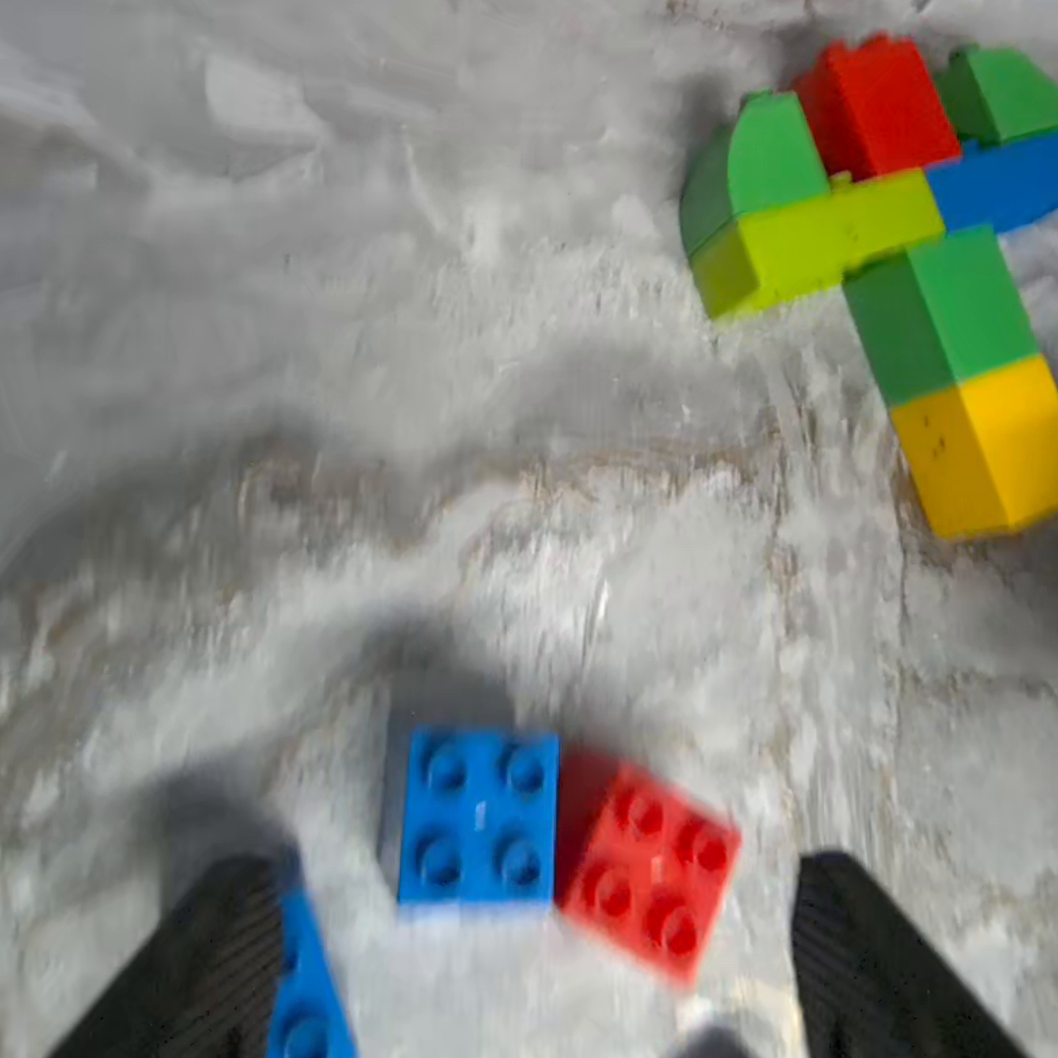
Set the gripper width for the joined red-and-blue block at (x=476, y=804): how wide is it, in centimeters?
3.2 cm
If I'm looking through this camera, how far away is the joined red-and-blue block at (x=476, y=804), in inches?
7.3 in
